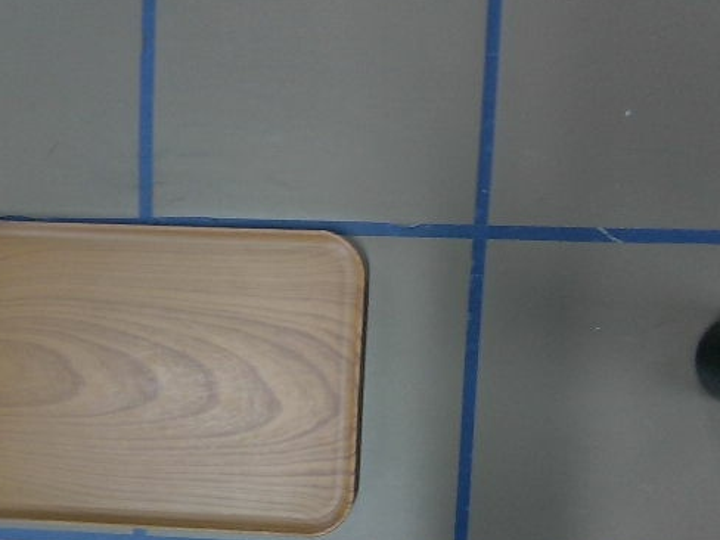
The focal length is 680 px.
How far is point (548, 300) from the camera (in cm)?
49.5
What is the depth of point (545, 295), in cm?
49.5
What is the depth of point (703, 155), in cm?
48.0
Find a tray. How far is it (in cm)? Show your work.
Location: (148, 374)
Edges: (146, 525), (157, 227)
Apparent size = sqrt((157 - 146)^2 + (525 - 227)^2) = 298 px
Real size ≈ 22.6 cm
Depth = focal length * real size / apparent size = 680 * 22.6 / 298 = 51.6 cm
